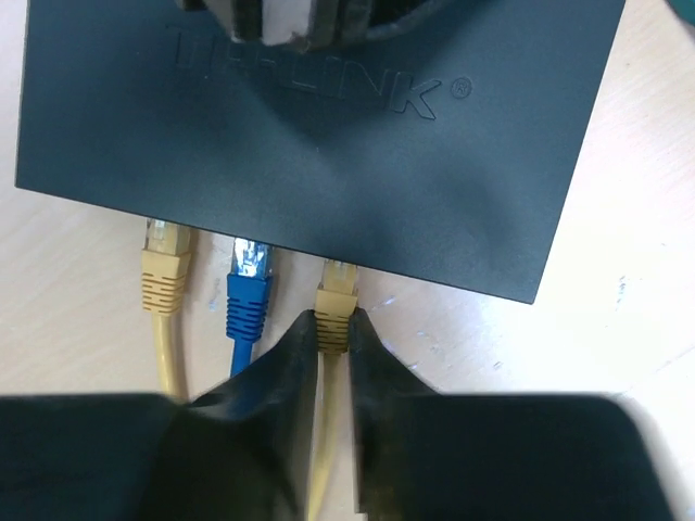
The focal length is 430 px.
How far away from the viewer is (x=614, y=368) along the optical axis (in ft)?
0.483

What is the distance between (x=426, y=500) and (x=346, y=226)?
9.4 cm

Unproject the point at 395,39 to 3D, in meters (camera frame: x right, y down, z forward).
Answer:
(0.012, -0.059, 0.112)

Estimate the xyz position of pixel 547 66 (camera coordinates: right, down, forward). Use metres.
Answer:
(0.051, -0.050, 0.108)

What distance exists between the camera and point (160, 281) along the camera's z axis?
13.6cm

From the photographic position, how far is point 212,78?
11.2cm

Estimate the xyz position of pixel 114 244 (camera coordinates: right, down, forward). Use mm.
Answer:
(-86, -7, 155)

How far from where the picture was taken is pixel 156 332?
0.144 meters

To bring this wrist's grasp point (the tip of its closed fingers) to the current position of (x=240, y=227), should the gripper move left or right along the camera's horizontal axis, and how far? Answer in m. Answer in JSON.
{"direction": "left", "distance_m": 0.025}

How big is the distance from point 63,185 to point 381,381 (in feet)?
0.332

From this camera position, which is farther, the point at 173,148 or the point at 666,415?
the point at 666,415

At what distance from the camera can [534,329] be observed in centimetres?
14.7

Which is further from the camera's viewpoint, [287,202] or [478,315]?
[478,315]

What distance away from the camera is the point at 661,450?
5.91 inches

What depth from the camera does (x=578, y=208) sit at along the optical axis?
14.0 centimetres

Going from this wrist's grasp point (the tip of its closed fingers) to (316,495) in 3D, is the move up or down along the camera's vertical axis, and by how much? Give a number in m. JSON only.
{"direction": "down", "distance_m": 0.067}

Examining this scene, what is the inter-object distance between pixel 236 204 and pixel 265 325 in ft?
0.175

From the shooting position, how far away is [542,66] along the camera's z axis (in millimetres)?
109

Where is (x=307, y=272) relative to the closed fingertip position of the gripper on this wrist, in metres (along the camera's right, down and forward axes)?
(-0.009, -0.016, 0.002)

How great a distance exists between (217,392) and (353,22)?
0.066m

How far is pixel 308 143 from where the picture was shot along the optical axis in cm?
11.5

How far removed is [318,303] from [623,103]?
0.378 ft

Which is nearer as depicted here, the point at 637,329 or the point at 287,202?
the point at 287,202

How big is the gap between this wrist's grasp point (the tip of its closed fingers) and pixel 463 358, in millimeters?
47

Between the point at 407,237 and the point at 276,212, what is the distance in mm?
37
